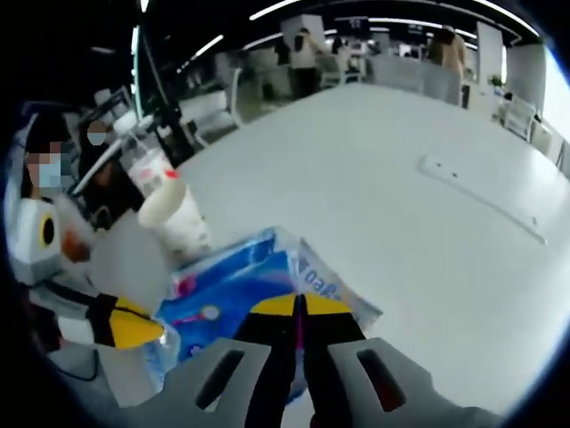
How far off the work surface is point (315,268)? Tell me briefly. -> Its height is 0.9 inches.
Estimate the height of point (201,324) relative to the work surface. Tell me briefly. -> Its height is 0.9 inches.
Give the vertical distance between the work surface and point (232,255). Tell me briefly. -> It's 1.0 inches up.
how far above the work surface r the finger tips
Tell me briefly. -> The tips are 1.2 inches up.
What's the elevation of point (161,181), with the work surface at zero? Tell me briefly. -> Its height is 3.2 inches.
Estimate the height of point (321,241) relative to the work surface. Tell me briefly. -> Its height is 0.0 inches.
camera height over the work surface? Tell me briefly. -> The camera is at 6.4 inches.
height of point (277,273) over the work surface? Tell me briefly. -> Its height is 1.4 inches.
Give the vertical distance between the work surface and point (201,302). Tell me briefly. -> Its height is 1.3 inches.
